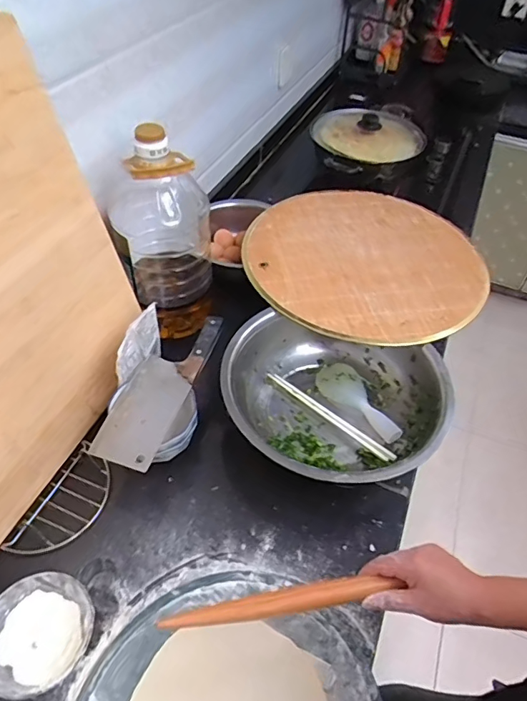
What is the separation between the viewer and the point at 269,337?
0.830 metres

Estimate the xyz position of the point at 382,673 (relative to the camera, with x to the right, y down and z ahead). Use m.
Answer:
(0.265, 0.722, 1.060)

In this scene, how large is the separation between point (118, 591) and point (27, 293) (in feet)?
1.295

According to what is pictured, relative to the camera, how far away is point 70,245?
0.657m

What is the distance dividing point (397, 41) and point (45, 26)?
4.756ft

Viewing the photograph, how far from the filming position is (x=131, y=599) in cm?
60.1

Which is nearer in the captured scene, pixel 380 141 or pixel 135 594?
pixel 135 594

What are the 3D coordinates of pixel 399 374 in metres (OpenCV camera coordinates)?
(0.232, 0.040, 0.815)

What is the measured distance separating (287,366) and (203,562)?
0.360 metres

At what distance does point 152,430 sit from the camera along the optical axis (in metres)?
0.668

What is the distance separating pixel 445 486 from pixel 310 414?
1073mm

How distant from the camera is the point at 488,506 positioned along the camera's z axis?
1622 millimetres

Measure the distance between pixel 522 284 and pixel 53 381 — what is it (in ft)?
6.606

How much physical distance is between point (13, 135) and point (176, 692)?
2.113 ft

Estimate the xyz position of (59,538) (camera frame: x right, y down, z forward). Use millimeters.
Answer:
(-274, 253, 643)

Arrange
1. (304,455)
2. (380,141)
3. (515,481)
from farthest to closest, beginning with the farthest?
(515,481)
(380,141)
(304,455)

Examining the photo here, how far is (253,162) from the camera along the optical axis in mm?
1316

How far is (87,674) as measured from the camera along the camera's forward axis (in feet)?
1.787

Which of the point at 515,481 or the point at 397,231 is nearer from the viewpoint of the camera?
the point at 397,231

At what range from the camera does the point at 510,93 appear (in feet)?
5.221

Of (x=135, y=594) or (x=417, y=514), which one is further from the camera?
(x=417, y=514)

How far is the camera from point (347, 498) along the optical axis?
697 mm

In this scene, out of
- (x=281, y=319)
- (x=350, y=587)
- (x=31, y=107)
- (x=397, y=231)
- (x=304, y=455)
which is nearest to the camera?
(x=350, y=587)
